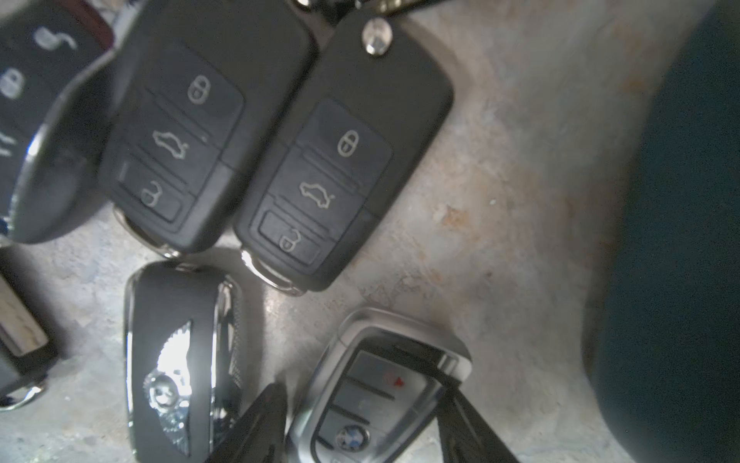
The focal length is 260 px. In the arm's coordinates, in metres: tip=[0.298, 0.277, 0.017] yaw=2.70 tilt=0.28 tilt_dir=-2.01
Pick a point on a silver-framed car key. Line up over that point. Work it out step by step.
Silver-framed car key: pixel (372, 377)
Going straight down, the gripper lands at: (362, 389)
Error right in the picture: about 0.003 m
Error up in the picture: about 0.012 m
Picture right, in the arm's axes = (cos(yaw), sin(yaw)) = (cos(2.70), sin(2.70)) = (-0.904, 0.427)
Picture up, in the arm's axes = (-sin(yaw), cos(yaw)) = (-0.427, -0.904)
Move = error right * picture right + error up * picture up = 0.003 * (-0.904, 0.427) + 0.012 * (-0.427, -0.904) = (-0.008, -0.010) m
Goal = tip + move = (0.298, 0.277) + (-0.008, -0.010) = (0.290, 0.267) m
Distance to move = sqrt((-0.008)^2 + (-0.010)^2) = 0.013 m
Lined up before moving (within 0.02 m)? 0.013 < 0.02, so yes
